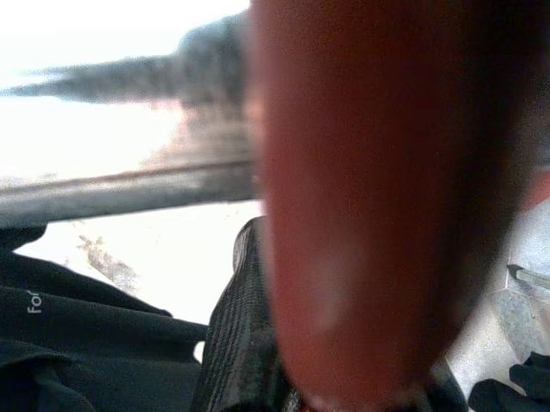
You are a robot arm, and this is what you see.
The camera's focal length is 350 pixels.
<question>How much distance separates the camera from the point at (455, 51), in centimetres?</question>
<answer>approximately 5.0 cm</answer>
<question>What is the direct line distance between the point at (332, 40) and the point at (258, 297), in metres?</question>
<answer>approximately 0.046 m</answer>
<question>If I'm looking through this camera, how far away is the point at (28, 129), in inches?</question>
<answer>approximately 2.7 in</answer>
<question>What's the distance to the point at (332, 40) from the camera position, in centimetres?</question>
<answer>approximately 5.0 cm</answer>
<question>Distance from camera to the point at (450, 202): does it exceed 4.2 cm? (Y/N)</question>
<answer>Y</answer>
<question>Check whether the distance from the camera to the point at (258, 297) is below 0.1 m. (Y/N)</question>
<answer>Y</answer>
